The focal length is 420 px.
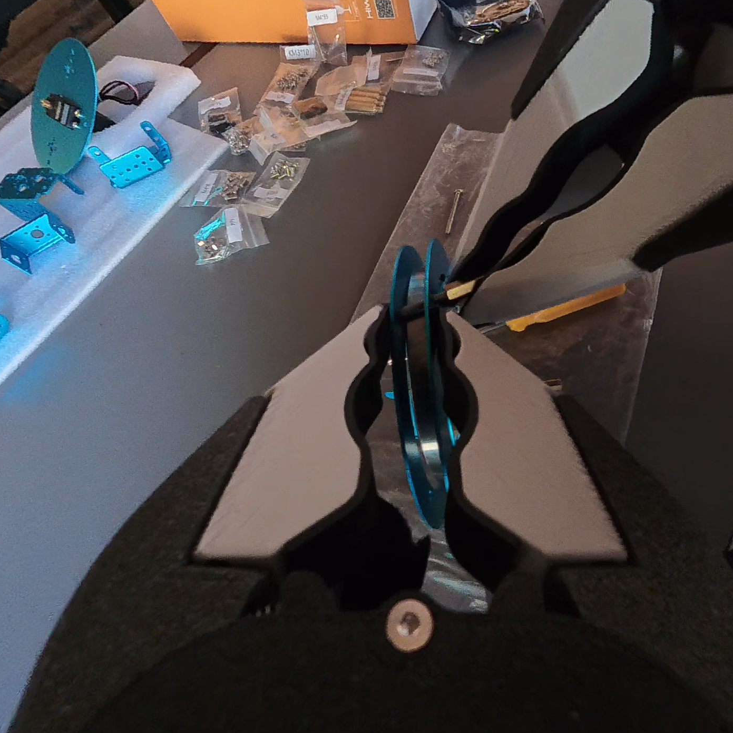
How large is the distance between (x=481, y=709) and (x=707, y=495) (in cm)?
21.1

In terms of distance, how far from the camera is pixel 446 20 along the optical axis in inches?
14.01

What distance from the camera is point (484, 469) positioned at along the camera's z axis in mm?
76

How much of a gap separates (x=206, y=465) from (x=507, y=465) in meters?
0.055

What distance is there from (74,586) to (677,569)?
312mm

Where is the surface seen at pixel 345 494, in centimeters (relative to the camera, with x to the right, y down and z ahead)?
(-0.3, 2.2, 7.4)

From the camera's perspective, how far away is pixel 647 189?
0.321 feet

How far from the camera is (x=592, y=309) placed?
9.33 inches

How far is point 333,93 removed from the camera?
0.367 metres

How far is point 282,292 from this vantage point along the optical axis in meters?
0.309

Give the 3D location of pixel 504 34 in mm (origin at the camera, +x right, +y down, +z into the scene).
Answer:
(122, -291, 347)

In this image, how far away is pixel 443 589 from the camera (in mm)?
210

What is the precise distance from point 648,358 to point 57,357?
40.2 cm

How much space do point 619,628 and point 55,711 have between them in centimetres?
6.7

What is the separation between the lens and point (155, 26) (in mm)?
512

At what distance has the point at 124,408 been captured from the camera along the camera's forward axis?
1.013ft

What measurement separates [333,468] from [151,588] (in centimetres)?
3.1

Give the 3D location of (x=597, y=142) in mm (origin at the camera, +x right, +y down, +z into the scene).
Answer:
(71, -69, 119)
